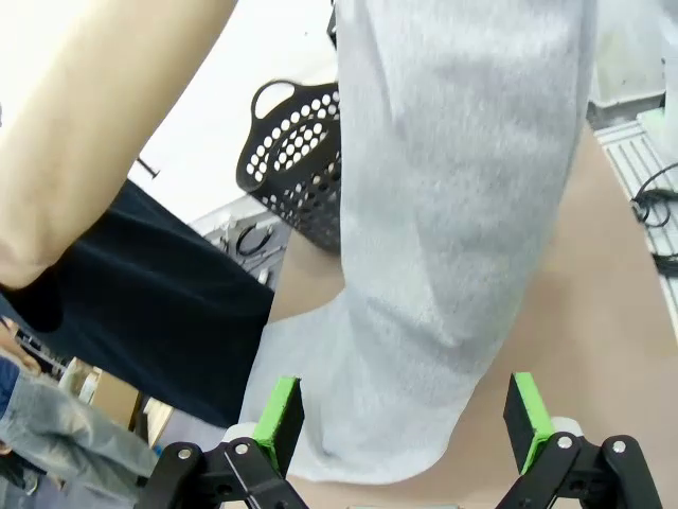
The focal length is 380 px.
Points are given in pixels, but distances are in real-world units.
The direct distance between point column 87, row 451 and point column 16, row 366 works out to 0.58 m.
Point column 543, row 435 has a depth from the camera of 0.09 m.
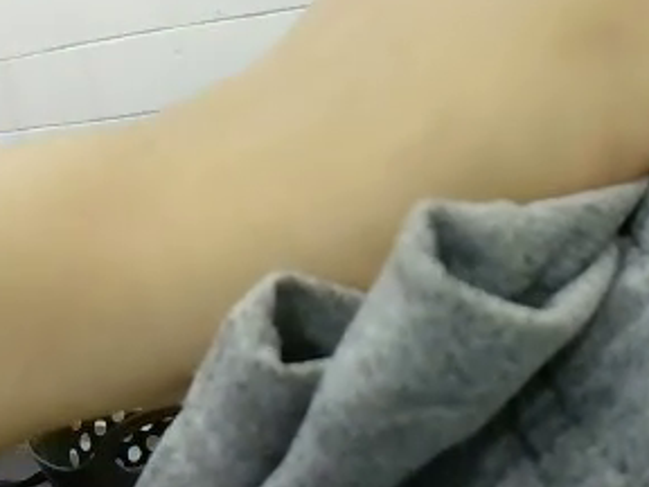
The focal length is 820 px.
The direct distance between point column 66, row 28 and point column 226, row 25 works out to 0.42 m.
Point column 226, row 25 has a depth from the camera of 1.75 m.
